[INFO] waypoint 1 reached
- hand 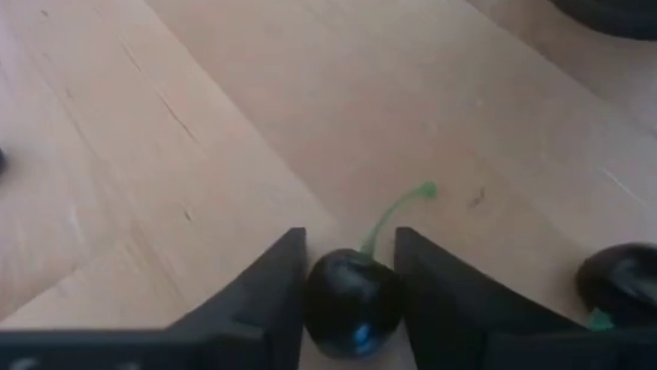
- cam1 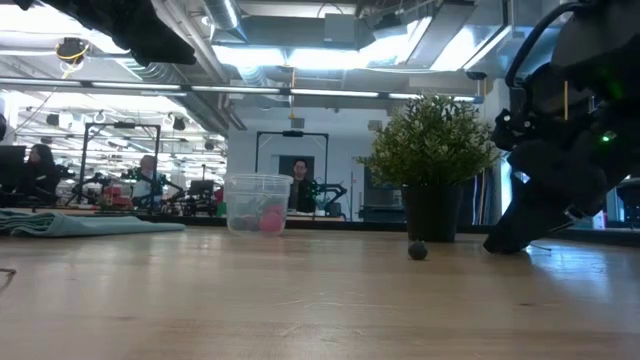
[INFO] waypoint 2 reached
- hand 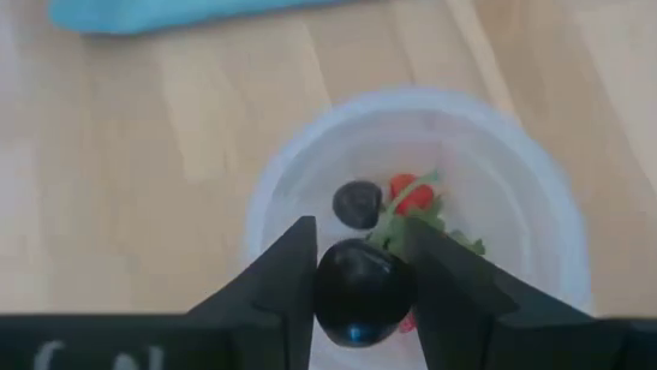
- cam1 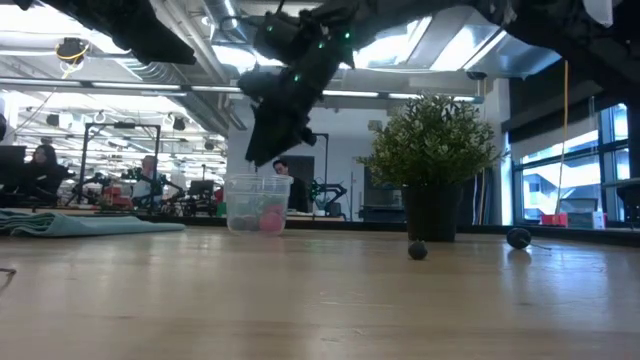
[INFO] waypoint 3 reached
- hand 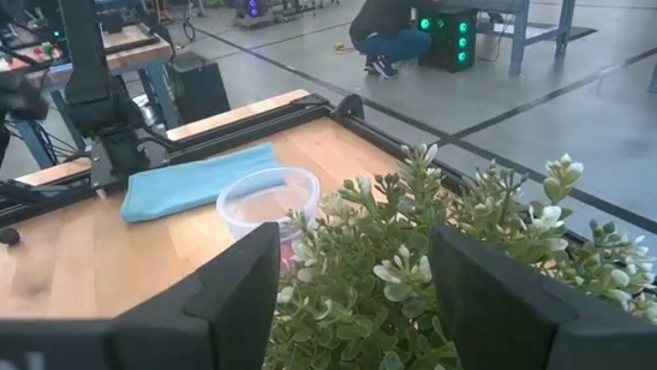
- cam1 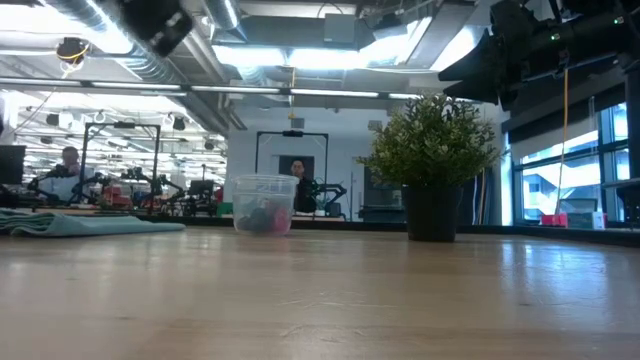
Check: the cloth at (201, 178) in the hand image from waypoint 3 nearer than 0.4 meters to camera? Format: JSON {"value": false}
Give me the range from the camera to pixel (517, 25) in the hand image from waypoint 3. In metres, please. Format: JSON {"value_m": 2.930}
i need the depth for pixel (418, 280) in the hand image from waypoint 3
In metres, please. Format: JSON {"value_m": 0.125}
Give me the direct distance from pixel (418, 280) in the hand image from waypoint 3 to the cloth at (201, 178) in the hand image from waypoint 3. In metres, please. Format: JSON {"value_m": 0.511}
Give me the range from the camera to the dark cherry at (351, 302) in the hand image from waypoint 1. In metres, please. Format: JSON {"value_m": 0.095}
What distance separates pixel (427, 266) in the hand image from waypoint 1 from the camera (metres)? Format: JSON {"value_m": 0.082}
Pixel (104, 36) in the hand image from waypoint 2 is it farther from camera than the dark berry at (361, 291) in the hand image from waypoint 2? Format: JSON {"value": true}
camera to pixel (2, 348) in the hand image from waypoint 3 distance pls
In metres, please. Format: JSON {"value_m": 0.033}
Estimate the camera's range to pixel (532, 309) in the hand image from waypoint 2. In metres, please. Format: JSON {"value_m": 0.062}
